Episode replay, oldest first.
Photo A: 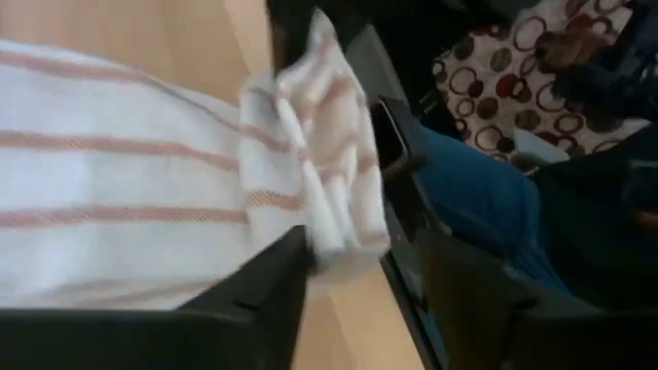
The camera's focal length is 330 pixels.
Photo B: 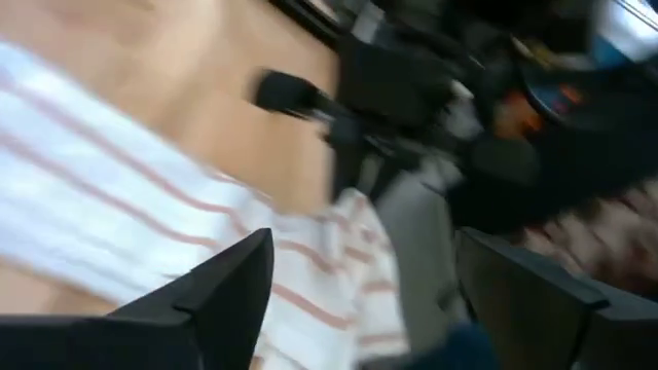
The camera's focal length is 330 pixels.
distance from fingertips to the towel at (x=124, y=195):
205 millimeters
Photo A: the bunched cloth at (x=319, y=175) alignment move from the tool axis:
left by 15 millimeters; up by 18 millimeters
